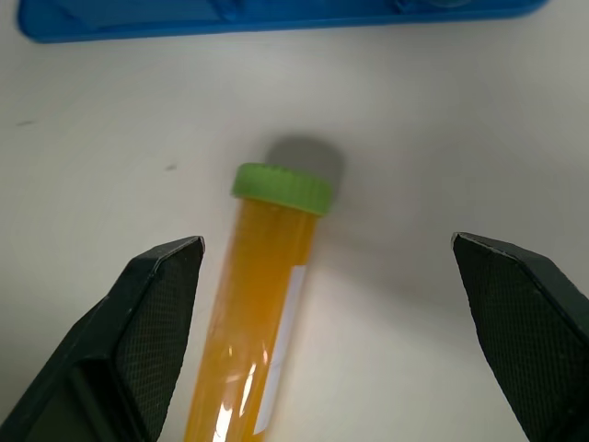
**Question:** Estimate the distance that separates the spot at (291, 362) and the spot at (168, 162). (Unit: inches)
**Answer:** 4.0 inches

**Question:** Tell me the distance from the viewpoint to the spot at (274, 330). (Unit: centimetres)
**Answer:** 12.8 centimetres

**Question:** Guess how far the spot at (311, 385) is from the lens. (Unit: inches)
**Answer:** 5.5 inches

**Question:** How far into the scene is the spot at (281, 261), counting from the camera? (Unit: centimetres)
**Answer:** 12.8 centimetres

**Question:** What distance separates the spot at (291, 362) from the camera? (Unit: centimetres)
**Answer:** 14.2 centimetres

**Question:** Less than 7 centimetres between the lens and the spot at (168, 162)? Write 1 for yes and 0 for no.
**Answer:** 0

